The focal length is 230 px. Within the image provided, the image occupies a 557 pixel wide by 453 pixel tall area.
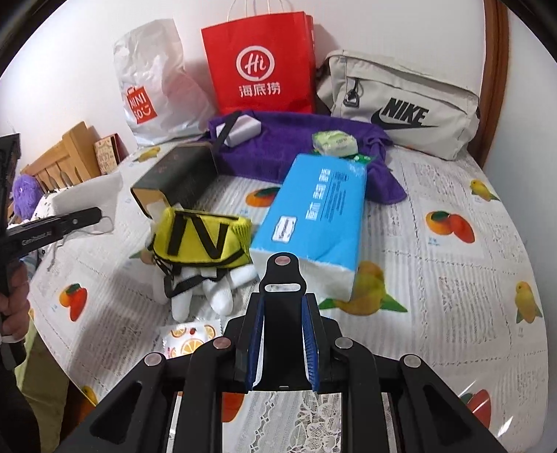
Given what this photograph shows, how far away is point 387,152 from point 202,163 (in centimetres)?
32.9

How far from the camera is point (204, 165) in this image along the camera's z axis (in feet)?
1.043

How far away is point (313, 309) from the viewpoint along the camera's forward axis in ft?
0.300

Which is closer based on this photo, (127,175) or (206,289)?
(206,289)

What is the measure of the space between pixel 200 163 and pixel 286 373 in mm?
298

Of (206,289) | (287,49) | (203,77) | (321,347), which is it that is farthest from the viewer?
(203,77)

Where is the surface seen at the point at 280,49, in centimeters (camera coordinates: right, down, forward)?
(0.2, -36.9, 36.4)

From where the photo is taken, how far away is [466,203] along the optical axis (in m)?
0.273

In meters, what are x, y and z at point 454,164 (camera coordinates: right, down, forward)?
(0.368, -0.139, 0.357)

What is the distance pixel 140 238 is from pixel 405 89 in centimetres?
52.5

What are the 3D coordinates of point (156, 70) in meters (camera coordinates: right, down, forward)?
(-0.266, -0.349, 0.355)

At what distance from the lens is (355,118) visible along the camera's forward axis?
16.13 inches

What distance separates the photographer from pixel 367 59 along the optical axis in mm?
324

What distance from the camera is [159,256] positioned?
0.642ft

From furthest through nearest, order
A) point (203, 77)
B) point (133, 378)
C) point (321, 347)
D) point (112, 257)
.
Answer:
point (203, 77)
point (112, 257)
point (321, 347)
point (133, 378)

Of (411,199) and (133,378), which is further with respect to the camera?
(411,199)

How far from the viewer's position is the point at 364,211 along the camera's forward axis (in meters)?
0.276

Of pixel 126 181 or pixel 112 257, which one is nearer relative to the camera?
pixel 112 257

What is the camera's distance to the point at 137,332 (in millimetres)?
186

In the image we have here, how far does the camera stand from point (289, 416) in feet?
0.422

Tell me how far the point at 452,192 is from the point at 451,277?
18.0cm

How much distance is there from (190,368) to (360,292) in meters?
0.180

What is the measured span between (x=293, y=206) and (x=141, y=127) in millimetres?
513
